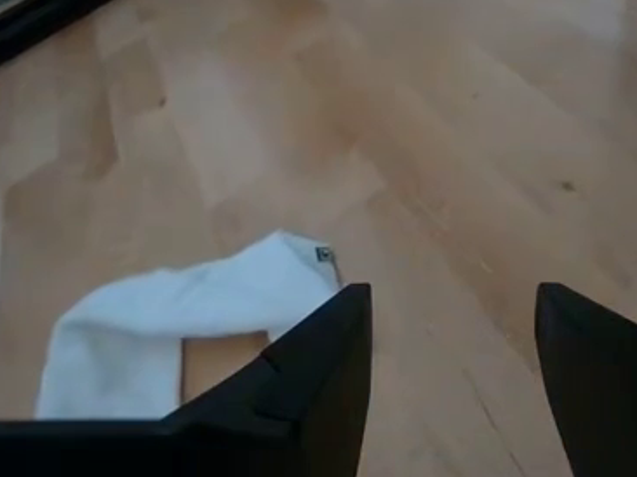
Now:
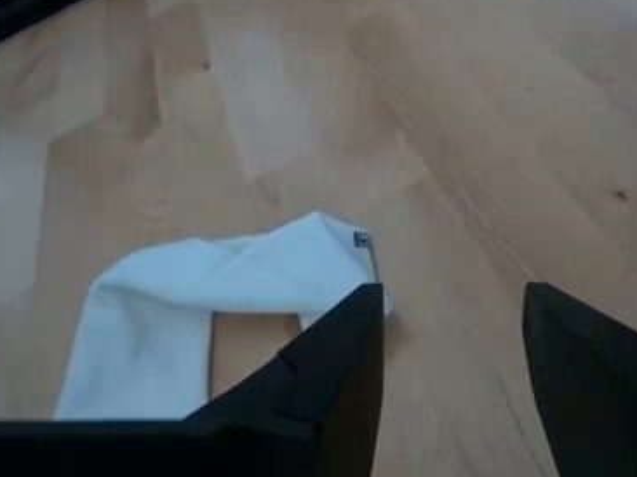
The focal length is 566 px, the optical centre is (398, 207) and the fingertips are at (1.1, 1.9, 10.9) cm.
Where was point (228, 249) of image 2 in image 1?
[193, 276]
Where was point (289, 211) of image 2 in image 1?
[251, 234]
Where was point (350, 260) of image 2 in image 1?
[314, 274]
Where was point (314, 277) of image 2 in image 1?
[279, 294]
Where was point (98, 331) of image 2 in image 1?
[65, 371]
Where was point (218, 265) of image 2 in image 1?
[183, 292]
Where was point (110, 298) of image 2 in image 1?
[75, 336]
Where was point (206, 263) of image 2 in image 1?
[170, 292]
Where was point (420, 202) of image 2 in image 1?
[378, 213]
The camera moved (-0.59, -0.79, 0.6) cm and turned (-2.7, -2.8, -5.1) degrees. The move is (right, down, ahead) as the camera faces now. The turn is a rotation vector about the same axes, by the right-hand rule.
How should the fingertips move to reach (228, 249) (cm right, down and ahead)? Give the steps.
Same point in image 1: (193, 276)
Lens distortion: small
Without the rotation = (193, 276) rotated by (2.7, 2.8, 5.1) degrees = (220, 231)
Parallax in y = 231 - 249 = -18 px
Pixels from centre = 231 - 207 = 24 px
Depth = (focal length · move down - pixels from centre · move ahead) / parallax = (566 · (-0.79) - 24 · 0.6) / (-18) = (-447.14 - 14.4) / (-18) = -461.54 / (-18) = 25.6 cm
Right of the camera = (x - centre x) · depth / focal length = (228 - 398) · 25.6 / 566 = -7.7 cm
Down from the camera = (y - centre y) · depth / focal length = (249 - 207) · 25.6 / 566 = 1.9 cm
Offset = (right, down, depth) - fingertips = (-7.7, 1.9, 25.6) - (1.1, 1.9, 10.9) = (-8.8, 0.0, 14.7) cm
Would the fingertips close on that exact spot? no
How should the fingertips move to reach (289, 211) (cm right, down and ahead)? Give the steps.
Same point in image 1: (251, 234)
Lens distortion: small
Without the rotation = (251, 234) rotated by (2.7, 2.8, 5.1) degrees = (280, 195)
Parallax in y = 195 - 211 = -16 px
Pixels from centre = 195 - 207 = -12 px
Depth = (focal length · move down - pixels from centre · move ahead) / parallax = (566 · (-0.79) - (-12) · 0.6) / (-16) = (-447.14 - (-7.2)) / (-16) = -439.94 / (-16) = 27.5 cm
Right of the camera = (x - centre x) · depth / focal length = (289 - 398) · 27.5 / 566 = -5.3 cm
Down from the camera = (y - centre y) · depth / focal length = (211 - 207) · 27.5 / 566 = 0.2 cm
Offset = (right, down, depth) - fingertips = (-5.3, 0.2, 27.5) - (1.1, 1.9, 10.9) = (-6.4, -1.7, 16.6) cm
Would the fingertips close on that exact spot? no
